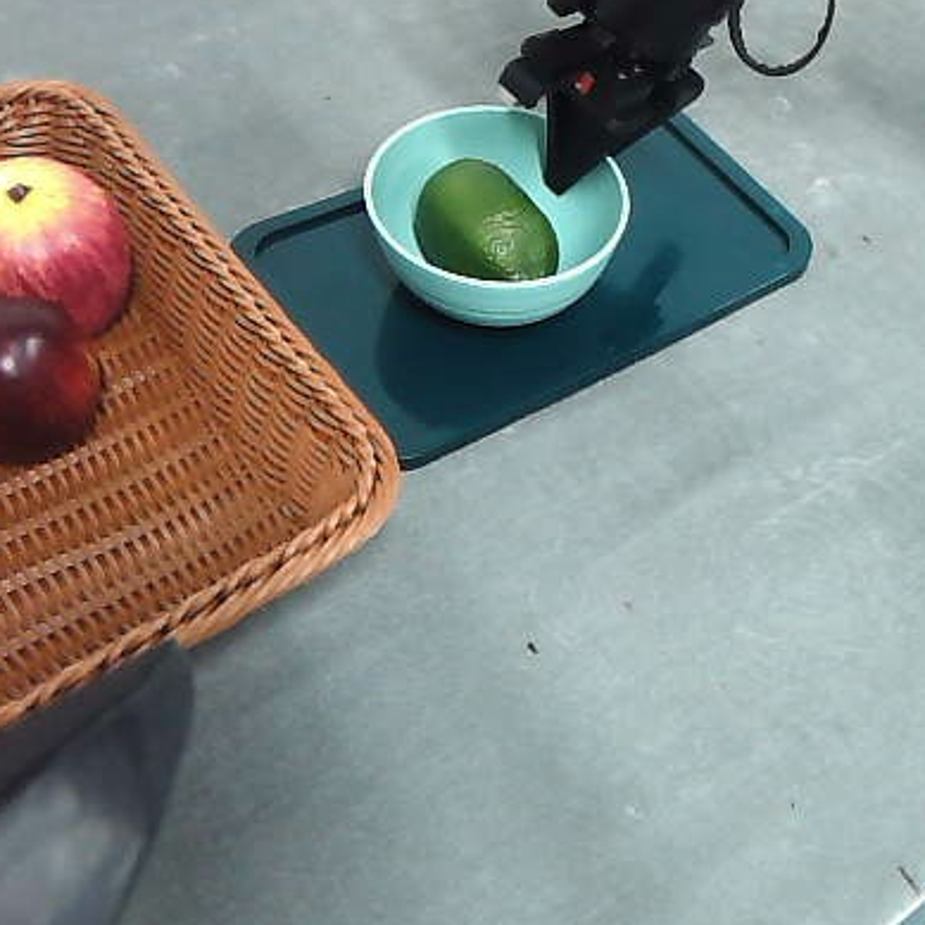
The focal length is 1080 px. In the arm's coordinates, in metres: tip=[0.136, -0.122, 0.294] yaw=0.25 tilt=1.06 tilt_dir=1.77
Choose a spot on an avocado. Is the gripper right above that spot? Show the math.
Avocado: pixel (486, 222)
Where the gripper would land: below the picture
Offset right in the picture ≈ -0.032 m
Offset up in the picture ≈ 0.327 m
Picture right, in the arm's axes = (cos(yaw), sin(yaw)) = (cos(0.25), sin(0.25)) = (0.969, 0.247)
Picture up, in the arm's axes = (-sin(yaw), cos(yaw)) = (-0.247, 0.969)
Move = offset right · picture right + offset up · picture up = -0.032 · (0.969, 0.247) + 0.327 · (-0.247, 0.969) = (-0.112, 0.309) m
Target = tip + move = (0.136, -0.122) + (-0.112, 0.309) = (0.024, 0.187) m
Length of the move = √((-0.112)² + 0.309²) = 0.329 m
Lined up (within 0.02 m)? 0.329 ≥ 0.02, so no
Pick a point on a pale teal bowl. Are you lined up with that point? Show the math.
Pale teal bowl: pixel (441, 293)
Where the gripper would land: below the picture
Offset right in the picture ≈ -0.050 m
Offset up in the picture ≈ 0.292 m
Picture right, in the arm's axes = (cos(yaw), sin(yaw)) = (cos(0.25), sin(0.25)) = (0.969, 0.247)
Picture up, in the arm's axes = (-sin(yaw), cos(yaw)) = (-0.247, 0.969)
Move = offset right · picture right + offset up · picture up = -0.050 · (0.969, 0.247) + 0.292 · (-0.247, 0.969) = (-0.121, 0.271) m
Target = tip + move = (0.136, -0.122) + (-0.121, 0.271) = (0.015, 0.149) m
Length of the move = √((-0.121)² + 0.271²) = 0.297 m
Lined up (within 0.02 m)? 0.297 ≥ 0.02, so no
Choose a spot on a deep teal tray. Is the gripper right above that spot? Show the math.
Deep teal tray: pixel (709, 267)
Where the gripper would land: below the picture
Offset right in the picture ≈ 0.082 m
Offset up in the picture ≈ 0.356 m
Picture right, in the arm's axes = (cos(yaw), sin(yaw)) = (cos(0.25), sin(0.25)) = (0.969, 0.247)
Picture up, in the arm's axes = (-sin(yaw), cos(yaw)) = (-0.247, 0.969)
Move = offset right · picture right + offset up · picture up = 0.082 · (0.969, 0.247) + 0.356 · (-0.247, 0.969) = (-0.008, 0.365) m
Target = tip + move = (0.136, -0.122) + (-0.008, 0.365) = (0.128, 0.243) m
Length of the move = √((-0.008)² + 0.365²) = 0.365 m
Lined up (within 0.02 m)? 0.365 ≥ 0.02, so no
